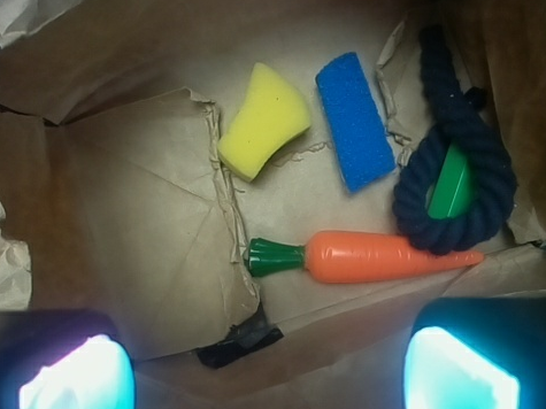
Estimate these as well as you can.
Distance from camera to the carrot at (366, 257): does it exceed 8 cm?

yes

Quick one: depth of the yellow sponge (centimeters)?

about 19.5 cm

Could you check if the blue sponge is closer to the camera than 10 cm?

no

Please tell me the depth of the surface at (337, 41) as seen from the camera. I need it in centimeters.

about 21.8 cm

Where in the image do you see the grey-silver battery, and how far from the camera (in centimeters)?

not in view

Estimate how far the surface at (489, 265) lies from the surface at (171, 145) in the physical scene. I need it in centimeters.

about 18.8 cm

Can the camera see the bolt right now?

no

